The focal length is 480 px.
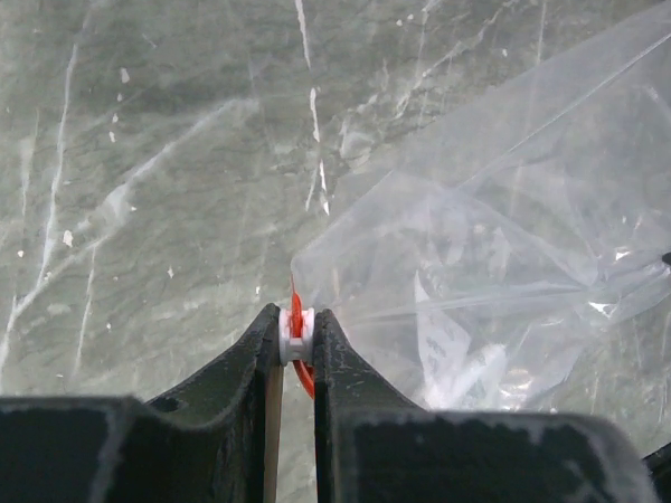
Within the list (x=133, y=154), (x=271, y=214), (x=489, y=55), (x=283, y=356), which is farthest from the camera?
(x=489, y=55)

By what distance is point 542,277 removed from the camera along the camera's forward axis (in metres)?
0.364

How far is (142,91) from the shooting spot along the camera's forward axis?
23.4 cm

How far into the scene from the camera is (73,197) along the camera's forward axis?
0.218 meters

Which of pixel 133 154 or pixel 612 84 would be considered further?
pixel 612 84

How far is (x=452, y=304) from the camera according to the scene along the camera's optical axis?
1.055 feet

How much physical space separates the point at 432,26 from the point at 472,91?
51mm

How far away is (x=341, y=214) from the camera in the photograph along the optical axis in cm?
28.6

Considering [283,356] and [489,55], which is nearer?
[283,356]

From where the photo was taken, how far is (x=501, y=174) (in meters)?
0.349

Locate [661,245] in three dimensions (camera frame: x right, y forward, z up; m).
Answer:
(0.294, 0.441, 0.005)

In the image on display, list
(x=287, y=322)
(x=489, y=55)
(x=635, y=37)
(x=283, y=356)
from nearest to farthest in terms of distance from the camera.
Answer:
(x=283, y=356) < (x=287, y=322) < (x=489, y=55) < (x=635, y=37)

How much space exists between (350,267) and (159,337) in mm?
113

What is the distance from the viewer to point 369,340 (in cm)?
28.7

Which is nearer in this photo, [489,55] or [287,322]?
[287,322]

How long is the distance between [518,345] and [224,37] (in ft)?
0.922

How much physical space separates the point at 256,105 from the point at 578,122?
27.1 cm

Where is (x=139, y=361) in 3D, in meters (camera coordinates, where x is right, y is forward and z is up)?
(-0.095, 0.230, -0.054)

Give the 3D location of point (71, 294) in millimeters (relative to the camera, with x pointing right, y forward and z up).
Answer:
(-122, 217, -20)

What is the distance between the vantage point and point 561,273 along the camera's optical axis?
0.374 m

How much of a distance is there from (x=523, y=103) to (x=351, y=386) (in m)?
0.337

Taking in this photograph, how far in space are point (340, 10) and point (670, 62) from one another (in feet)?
1.121

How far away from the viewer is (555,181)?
1.231 feet
